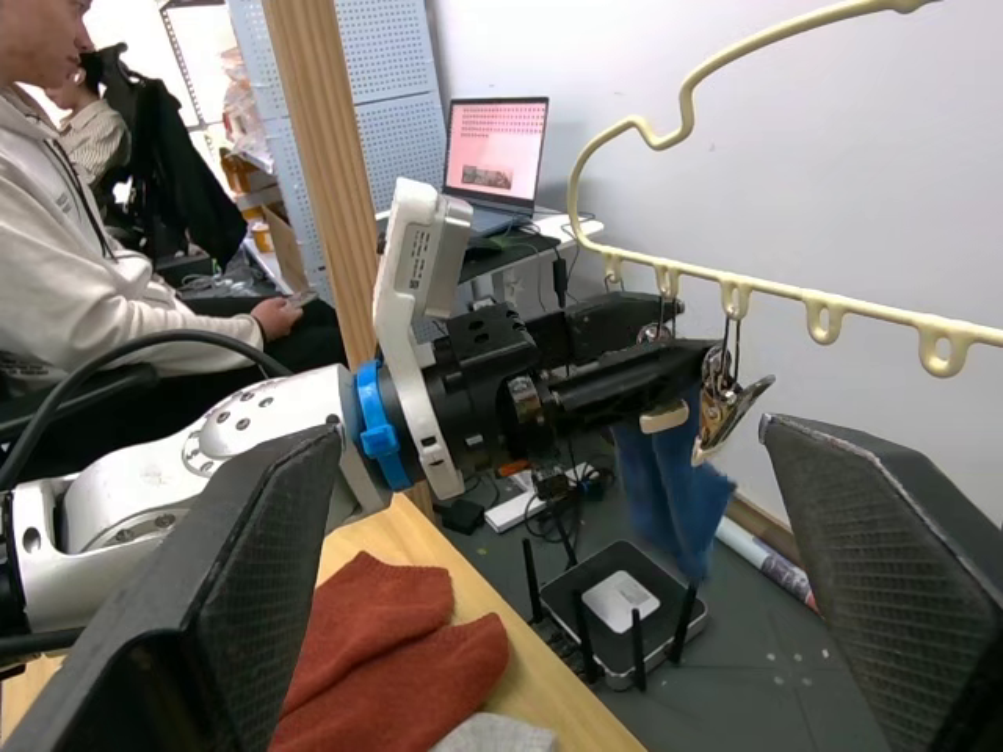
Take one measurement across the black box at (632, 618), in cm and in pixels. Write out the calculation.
True size ≈ 21.7 cm
Endpoints: (584, 562), (665, 656)
Apparent size = √((665 − 584)² + (656 − 562)²) = 124 px
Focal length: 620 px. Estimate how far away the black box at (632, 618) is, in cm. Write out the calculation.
Depth = focal length × true size / apparent size = 620 × 21.7 / 124 = 108.5 cm
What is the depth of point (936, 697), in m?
0.066
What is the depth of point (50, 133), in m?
0.879
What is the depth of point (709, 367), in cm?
22.5
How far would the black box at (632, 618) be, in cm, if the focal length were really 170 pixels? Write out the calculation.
Depth = focal length × true size / apparent size = 170 × 21.7 / 124 = 29.8 cm
